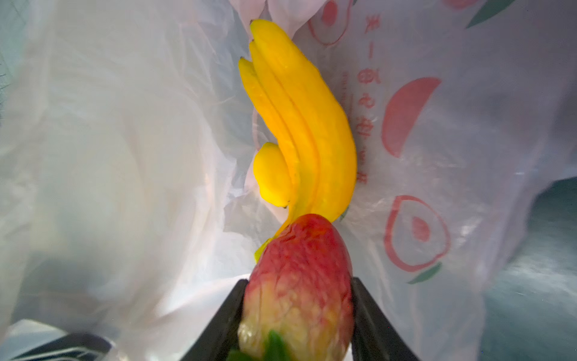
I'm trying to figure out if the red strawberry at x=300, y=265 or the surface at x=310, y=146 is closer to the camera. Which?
the red strawberry at x=300, y=265
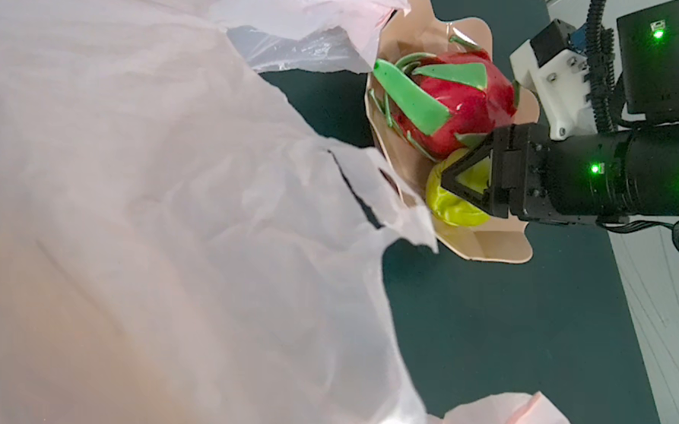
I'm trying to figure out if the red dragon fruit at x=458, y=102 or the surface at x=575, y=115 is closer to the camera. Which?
the surface at x=575, y=115
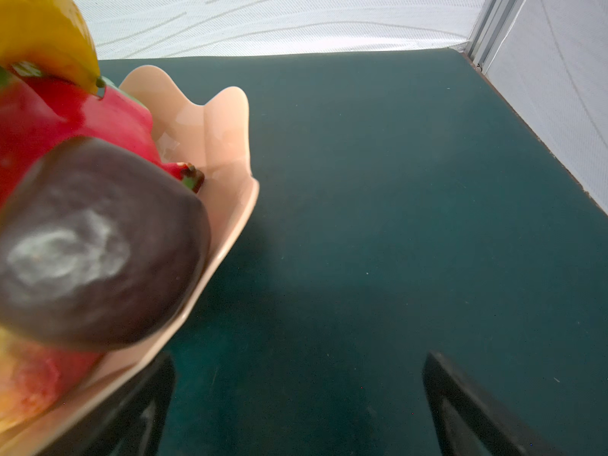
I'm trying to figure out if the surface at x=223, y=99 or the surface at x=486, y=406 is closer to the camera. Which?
the surface at x=486, y=406
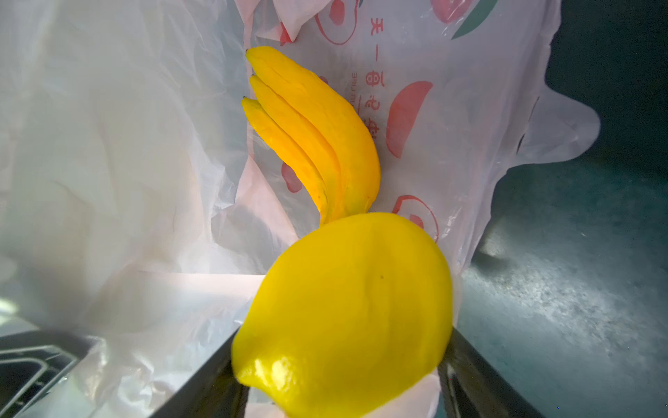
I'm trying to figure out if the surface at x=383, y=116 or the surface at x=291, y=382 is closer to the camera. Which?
the surface at x=291, y=382
